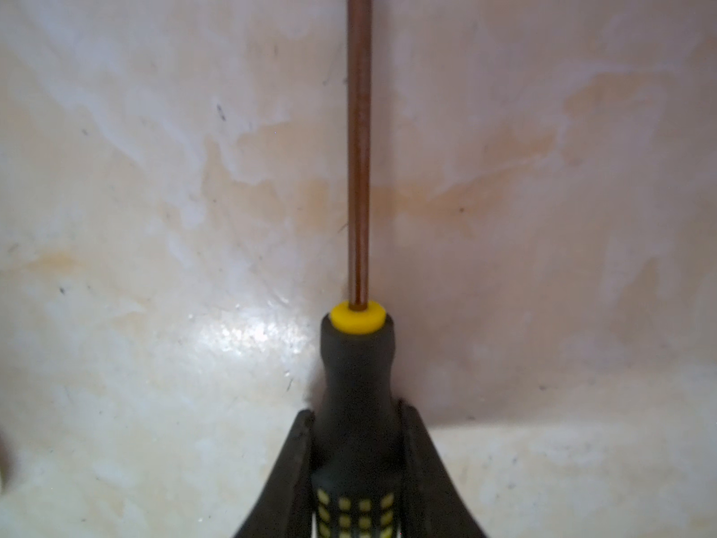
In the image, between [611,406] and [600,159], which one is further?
[611,406]

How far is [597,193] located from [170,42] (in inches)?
3.84

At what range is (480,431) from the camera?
0.095 m

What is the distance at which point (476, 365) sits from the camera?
86 mm

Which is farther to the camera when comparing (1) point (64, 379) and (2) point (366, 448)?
(1) point (64, 379)

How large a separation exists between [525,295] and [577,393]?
3.5 cm

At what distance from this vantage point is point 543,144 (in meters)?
0.065

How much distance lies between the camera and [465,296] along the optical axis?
7.9cm

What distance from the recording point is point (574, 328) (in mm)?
80

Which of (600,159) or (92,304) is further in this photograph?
(92,304)

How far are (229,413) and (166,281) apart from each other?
46 mm

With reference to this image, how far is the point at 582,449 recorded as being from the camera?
95mm

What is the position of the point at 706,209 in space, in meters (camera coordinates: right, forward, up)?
(0.076, 0.067, 0.012)

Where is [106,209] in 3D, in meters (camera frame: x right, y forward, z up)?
(-0.066, 0.077, 0.015)

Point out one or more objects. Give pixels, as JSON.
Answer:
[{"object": "screwdriver", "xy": [358, 363]}]

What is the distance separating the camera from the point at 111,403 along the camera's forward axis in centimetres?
10.2

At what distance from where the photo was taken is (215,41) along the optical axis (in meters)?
0.062
